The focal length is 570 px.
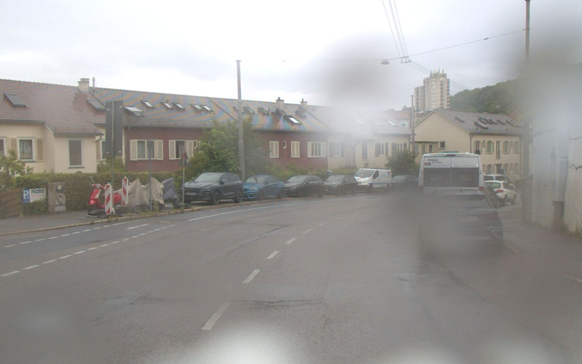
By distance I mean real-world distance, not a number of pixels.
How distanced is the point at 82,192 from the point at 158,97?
25.1 m

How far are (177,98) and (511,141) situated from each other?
47292 millimetres

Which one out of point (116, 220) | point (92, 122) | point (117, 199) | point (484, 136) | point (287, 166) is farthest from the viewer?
point (484, 136)

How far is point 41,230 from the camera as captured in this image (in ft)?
57.3

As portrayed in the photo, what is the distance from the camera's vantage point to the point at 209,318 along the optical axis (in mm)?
6601

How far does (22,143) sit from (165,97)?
48.6ft

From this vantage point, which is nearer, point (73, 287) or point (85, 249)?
point (73, 287)

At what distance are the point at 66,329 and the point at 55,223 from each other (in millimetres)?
14355

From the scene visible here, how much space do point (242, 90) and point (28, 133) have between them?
13643 millimetres

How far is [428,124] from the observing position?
72.8 metres

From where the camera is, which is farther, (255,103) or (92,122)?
(255,103)

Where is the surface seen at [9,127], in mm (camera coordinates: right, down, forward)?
(-17157, -3142, 35068)

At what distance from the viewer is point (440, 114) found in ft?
234

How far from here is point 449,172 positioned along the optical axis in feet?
58.2

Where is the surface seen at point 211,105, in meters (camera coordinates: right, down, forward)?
(-7.17, -6.55, 51.28)

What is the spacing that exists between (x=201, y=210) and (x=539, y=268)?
18442 millimetres

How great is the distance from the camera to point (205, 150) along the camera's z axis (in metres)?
39.6

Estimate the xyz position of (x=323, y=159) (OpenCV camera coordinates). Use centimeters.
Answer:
(327, -218, 5769)

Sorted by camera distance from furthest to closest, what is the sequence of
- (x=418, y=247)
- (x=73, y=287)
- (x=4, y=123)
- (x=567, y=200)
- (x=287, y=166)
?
(x=287, y=166) > (x=4, y=123) > (x=567, y=200) > (x=418, y=247) > (x=73, y=287)

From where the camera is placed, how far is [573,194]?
55.1 ft

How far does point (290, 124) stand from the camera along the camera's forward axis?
181 ft

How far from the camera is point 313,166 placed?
47.5 metres

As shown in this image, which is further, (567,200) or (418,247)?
(567,200)
